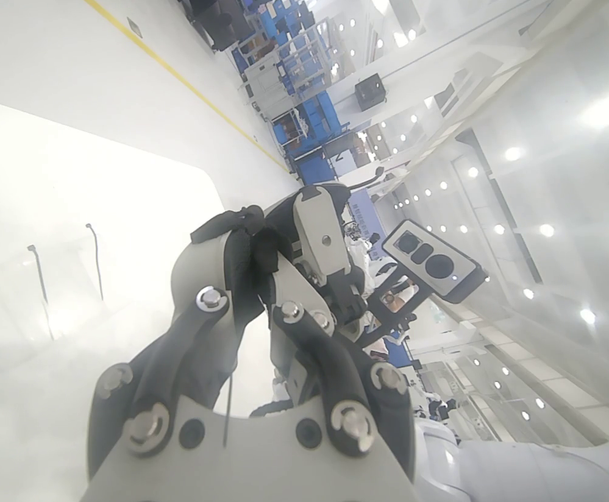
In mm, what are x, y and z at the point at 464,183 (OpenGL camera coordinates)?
(3381, 1509, -6641)

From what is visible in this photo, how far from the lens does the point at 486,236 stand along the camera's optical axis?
6609 millimetres

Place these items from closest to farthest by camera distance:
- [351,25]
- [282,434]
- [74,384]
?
[282,434]
[74,384]
[351,25]

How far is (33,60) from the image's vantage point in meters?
0.984

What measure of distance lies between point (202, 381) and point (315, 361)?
3.4 centimetres

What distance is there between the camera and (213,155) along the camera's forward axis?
260.6cm

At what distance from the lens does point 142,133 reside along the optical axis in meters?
1.594

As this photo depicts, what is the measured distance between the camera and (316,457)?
0.196 ft

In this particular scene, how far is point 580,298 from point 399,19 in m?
5.676

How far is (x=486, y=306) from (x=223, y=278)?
8.180 metres

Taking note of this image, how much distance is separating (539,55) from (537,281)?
3764mm

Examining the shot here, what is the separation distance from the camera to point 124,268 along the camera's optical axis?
1.147ft

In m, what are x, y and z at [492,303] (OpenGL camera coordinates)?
(4.087, -1.155, -7.056)

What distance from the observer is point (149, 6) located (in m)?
2.310

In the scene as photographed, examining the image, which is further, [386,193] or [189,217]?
[386,193]

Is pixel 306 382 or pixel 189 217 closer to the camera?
pixel 306 382

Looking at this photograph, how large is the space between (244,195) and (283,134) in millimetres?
3366

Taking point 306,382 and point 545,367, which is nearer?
point 306,382

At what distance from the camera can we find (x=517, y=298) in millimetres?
6505

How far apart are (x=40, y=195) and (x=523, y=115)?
622.8cm

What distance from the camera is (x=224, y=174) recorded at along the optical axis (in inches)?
105.86

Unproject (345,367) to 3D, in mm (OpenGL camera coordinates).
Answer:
(10, -31, -77)

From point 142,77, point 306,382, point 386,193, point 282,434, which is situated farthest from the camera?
point 386,193
